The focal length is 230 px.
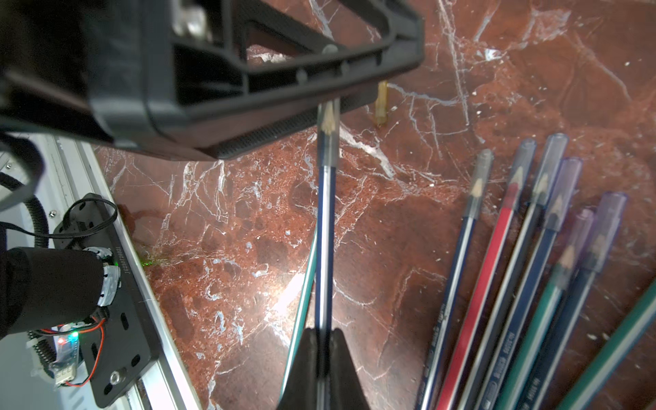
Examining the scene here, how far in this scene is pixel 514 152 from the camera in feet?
0.520

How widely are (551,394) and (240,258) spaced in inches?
8.60

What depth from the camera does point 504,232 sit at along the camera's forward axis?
143 mm

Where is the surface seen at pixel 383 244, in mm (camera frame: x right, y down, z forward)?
(45, 26, 170)

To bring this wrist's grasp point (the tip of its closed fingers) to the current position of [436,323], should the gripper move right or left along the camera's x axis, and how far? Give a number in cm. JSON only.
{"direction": "right", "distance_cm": 7.3}

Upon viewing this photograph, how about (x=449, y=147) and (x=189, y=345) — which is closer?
(x=449, y=147)

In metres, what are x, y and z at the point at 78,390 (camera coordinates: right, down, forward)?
(-0.224, 0.159, 0.213)

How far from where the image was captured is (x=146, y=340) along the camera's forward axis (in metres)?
0.199

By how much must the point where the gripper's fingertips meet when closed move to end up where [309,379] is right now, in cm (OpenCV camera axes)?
(-0.4, -0.4, -2.8)

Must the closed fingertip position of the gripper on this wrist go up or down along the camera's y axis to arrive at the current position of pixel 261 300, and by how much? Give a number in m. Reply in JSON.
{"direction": "down", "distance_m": 0.020}

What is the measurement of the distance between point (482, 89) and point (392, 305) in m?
0.164

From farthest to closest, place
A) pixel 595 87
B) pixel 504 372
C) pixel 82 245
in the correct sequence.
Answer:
pixel 82 245 → pixel 595 87 → pixel 504 372

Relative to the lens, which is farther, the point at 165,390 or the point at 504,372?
the point at 165,390

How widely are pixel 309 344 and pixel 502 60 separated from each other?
0.738 feet

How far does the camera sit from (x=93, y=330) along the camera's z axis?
0.209 metres

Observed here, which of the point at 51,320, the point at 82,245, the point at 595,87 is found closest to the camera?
the point at 595,87

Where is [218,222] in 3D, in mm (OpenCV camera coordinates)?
(-96, 14, 217)

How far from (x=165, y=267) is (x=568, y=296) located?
30.4cm

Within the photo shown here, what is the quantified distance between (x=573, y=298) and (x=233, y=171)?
0.844 ft

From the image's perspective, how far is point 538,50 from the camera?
0.168m

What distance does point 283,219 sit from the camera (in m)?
0.198

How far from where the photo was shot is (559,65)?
0.162 m

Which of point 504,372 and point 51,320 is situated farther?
point 51,320

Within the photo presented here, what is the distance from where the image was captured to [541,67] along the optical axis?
0.542 feet

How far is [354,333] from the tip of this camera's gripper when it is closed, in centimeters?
7.8

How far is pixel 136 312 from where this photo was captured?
0.209 m

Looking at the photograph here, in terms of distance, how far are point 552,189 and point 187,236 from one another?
0.939 feet
